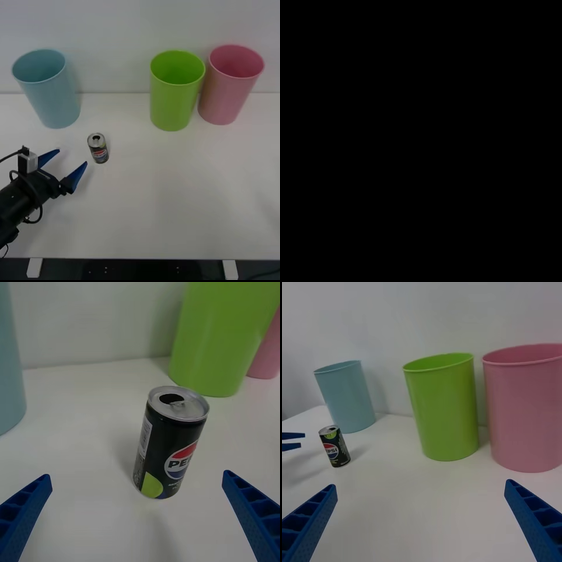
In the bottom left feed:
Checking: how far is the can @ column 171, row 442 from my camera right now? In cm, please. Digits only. 18.7
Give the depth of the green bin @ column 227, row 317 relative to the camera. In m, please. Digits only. 0.341
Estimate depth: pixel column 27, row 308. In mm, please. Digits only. 356
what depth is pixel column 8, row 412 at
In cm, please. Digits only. 26.5
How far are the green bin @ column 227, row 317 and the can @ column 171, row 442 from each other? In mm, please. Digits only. 257
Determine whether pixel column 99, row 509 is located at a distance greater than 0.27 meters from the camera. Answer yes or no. No.
